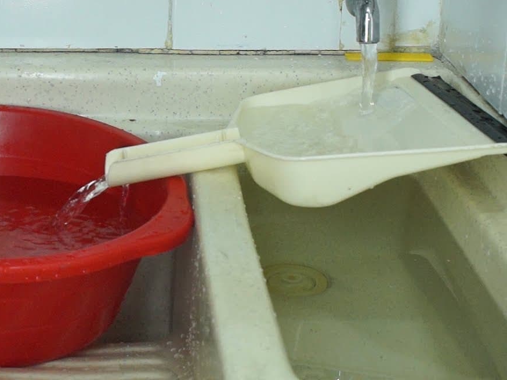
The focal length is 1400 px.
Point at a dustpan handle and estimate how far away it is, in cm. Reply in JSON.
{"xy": [173, 157], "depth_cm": 146.7}
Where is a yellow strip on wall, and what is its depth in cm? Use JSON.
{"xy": [393, 57], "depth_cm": 171.9}
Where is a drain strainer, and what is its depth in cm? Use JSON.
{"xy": [294, 280], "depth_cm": 157.7}
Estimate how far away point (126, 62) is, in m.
1.689
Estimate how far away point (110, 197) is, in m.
1.590
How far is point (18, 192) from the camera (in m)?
1.626
